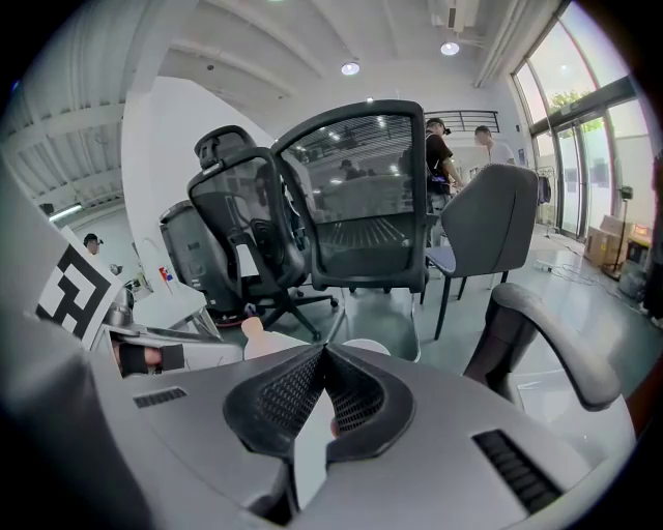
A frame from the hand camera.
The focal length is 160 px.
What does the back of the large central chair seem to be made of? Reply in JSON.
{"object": "central chair back", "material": "dark mesh in what looks like a plastic frame"}

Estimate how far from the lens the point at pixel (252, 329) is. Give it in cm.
21.8

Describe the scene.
A fisheye view shows a bright, high-ceilinged room with several office chairs and a grey upholstered chair beyond the gripper. People are in the background, two of them near the tall windows and glass doors on the right. A black-and-white square marker is on the left, and some boxes sit on the floor at the right.

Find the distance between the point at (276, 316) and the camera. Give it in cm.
96.1

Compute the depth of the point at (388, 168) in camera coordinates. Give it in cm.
39.5

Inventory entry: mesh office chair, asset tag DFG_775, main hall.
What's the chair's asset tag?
DFG_775

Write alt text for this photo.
Wide-angle gripper view of office chairs in a bright room with people in the background.

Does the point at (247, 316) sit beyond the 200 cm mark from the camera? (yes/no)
no

